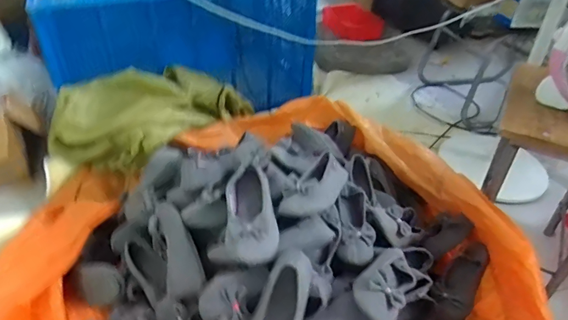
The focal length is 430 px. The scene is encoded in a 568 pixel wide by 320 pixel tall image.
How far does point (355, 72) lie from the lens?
219.1 cm

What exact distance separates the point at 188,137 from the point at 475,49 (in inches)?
75.45

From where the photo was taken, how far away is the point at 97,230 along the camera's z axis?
113.8 cm

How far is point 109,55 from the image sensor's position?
1.53 metres

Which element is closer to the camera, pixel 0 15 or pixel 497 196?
pixel 497 196

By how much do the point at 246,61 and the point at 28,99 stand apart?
80.0cm

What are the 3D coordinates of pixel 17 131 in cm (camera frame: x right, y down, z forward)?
(-86.4, -9.2, 138.1)

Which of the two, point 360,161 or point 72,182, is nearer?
point 360,161

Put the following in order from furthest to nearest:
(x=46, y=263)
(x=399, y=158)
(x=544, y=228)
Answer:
(x=544, y=228) → (x=399, y=158) → (x=46, y=263)

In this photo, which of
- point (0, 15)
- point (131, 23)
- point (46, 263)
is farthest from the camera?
point (0, 15)

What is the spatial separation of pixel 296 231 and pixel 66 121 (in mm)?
934

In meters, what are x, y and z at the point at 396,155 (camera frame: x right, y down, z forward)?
(0.328, -0.014, 1.238)

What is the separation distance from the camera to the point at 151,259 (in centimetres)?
100.1

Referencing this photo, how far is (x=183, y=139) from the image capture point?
4.393 feet

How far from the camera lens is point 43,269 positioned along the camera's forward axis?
1026 millimetres

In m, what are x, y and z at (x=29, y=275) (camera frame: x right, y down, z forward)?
(-0.605, 0.275, 1.013)

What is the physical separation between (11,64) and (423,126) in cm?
170.6

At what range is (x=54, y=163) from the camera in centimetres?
133.4

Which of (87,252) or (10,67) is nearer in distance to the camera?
(87,252)

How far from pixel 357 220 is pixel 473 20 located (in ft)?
4.85

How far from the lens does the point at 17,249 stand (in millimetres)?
1071

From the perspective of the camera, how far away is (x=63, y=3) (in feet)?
4.59

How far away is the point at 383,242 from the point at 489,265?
0.991ft
